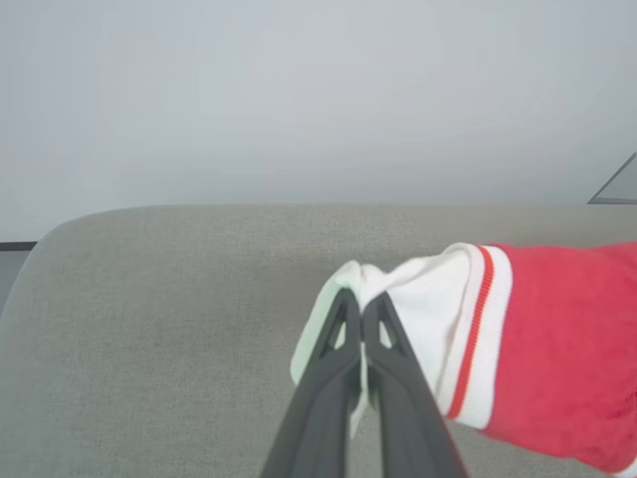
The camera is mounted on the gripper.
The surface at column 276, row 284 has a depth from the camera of 42.8 cm.
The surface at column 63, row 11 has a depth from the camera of 44.7 cm.
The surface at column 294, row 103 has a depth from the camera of 53.2 cm.
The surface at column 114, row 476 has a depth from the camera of 33.8 cm.
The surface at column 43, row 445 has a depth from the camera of 35.3 cm.
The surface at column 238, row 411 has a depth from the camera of 35.9 cm.
